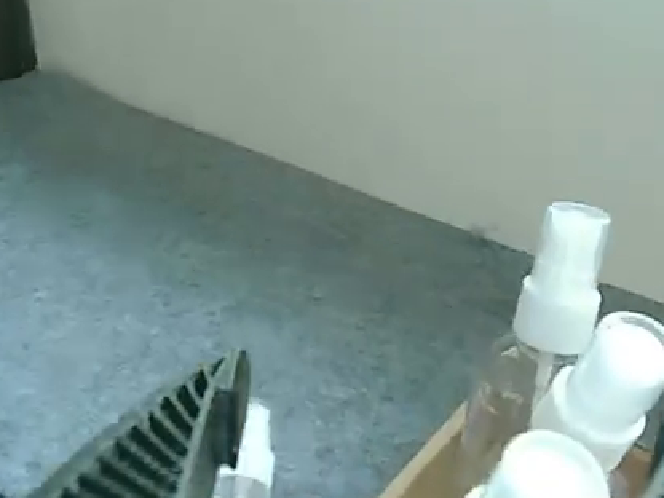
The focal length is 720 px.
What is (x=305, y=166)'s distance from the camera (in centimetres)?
53.4

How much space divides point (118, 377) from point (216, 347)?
49 millimetres

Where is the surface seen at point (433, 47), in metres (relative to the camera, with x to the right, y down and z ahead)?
(0.061, -0.122, 0.434)

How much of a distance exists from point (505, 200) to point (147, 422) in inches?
14.77

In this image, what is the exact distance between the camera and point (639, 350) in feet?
0.503

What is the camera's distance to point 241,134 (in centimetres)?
56.0

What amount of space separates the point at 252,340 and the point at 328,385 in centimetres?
4.9

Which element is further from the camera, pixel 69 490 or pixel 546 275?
pixel 546 275

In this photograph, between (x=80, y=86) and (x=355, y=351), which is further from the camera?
(x=80, y=86)

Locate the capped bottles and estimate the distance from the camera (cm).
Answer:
[584, 377], 16.2 cm

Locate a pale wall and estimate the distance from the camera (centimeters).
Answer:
(423, 40), 43.6 centimeters

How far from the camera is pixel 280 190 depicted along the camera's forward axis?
502 mm

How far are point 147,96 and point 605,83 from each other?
37.8 cm

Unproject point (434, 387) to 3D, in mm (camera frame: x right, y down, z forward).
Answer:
(49, 66, 346)

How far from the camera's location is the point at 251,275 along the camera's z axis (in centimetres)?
41.6

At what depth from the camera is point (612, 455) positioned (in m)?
0.172

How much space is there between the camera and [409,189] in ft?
1.600

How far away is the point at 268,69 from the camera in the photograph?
51.6cm

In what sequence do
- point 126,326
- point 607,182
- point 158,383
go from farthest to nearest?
point 607,182 > point 126,326 > point 158,383
